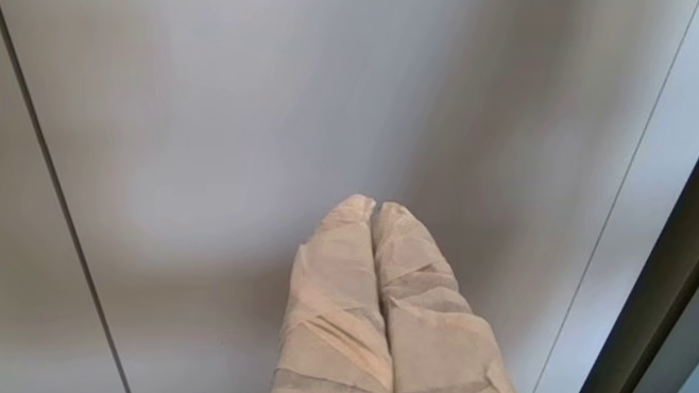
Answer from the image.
Operator: Depth to the spot at [68, 301], please.
[1] 550mm [2] 372mm [3] 251mm
Robot: 1
Operator: Roughly how far is the spot at [22, 2] from the spot at [96, 331] in the actual scene?
[1] 587mm [2] 155mm [3] 302mm [4] 1141mm
Robot: 3
Operator: Depth reading at the spot at [38, 94]?
[1] 423mm [2] 782mm
Robot: 1
Operator: Which would the camera see as farther away: the spot at [620, 154] or the spot at [381, 110]?
[1] the spot at [381, 110] [2] the spot at [620, 154]
Robot: 2
Operator: Find the distance between the spot at [381, 110] and the spot at [620, 154].
[1] 406mm [2] 720mm [3] 229mm [4] 1277mm
Robot: 3
Operator: Estimate the camera's range to the spot at [22, 2].
[1] 822mm [2] 384mm
Robot: 2
Operator: The spot at [96, 331]: more than 300mm from the lens or not?
[1] Yes [2] No
Robot: 1
Operator: The spot at [109, 291] — depth?
[1] 1053mm [2] 554mm [3] 2000mm
Robot: 2
